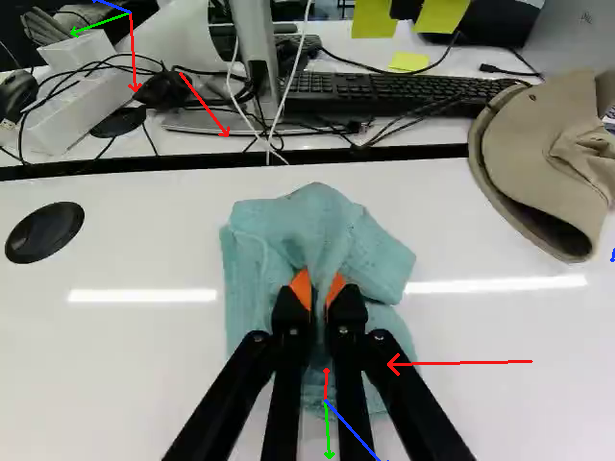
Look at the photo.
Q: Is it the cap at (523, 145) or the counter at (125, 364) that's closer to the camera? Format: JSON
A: {"value": "counter"}
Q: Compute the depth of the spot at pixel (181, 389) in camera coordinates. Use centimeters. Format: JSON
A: {"value_cm": 17.6}
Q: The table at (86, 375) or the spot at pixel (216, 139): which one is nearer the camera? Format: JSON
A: {"value": "table at (86, 375)"}
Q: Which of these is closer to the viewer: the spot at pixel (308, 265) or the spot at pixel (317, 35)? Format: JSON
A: {"value": "spot at pixel (308, 265)"}
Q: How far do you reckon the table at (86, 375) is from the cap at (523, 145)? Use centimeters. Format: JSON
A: {"value_cm": 55.7}
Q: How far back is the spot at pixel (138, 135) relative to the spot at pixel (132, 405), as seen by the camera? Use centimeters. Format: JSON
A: {"value_cm": 18.4}
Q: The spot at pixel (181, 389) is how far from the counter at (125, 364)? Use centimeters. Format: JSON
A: {"value_cm": 5.4}
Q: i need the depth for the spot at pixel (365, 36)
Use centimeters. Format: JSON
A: {"value_cm": 38.4}
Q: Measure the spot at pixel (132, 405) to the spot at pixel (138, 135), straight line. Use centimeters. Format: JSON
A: {"value_cm": 36.9}
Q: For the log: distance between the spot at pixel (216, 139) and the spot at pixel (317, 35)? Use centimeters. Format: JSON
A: {"value_cm": 46.2}
